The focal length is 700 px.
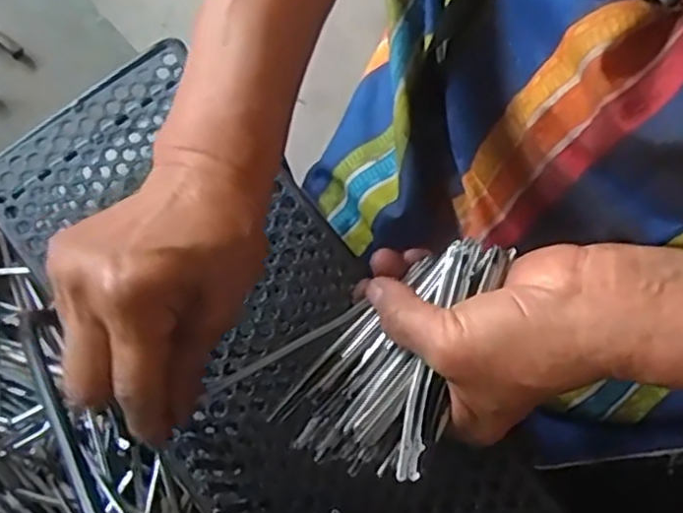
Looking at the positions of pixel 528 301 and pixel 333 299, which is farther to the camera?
pixel 333 299

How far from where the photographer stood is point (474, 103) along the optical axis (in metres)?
0.39

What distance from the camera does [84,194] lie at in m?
0.41

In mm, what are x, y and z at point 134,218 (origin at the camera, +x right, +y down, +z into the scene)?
(-84, -15, 286)

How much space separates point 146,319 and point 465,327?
12.5cm

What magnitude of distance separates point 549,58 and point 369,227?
0.19 metres

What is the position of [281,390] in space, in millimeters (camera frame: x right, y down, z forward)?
(-31, 71, 369)

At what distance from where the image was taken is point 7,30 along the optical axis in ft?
1.66

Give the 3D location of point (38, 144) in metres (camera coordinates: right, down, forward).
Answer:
(-0.175, -0.065, 0.411)

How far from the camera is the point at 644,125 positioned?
0.28 metres

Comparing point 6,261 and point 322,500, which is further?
point 6,261

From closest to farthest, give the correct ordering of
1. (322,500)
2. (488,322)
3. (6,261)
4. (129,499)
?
(488,322), (322,500), (129,499), (6,261)

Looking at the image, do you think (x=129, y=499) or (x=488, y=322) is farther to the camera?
(x=129, y=499)

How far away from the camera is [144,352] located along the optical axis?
0.27 metres

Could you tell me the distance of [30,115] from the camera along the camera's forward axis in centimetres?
50.7

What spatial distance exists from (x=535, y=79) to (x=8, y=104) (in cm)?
37.2

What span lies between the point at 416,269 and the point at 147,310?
0.13 m

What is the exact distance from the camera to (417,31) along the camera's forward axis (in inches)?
17.79

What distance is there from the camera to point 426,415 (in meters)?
0.30

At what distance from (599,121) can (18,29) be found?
41.0 cm

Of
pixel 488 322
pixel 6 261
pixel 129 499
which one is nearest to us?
pixel 488 322

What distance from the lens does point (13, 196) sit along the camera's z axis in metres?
0.40

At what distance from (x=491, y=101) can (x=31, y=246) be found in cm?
26.5
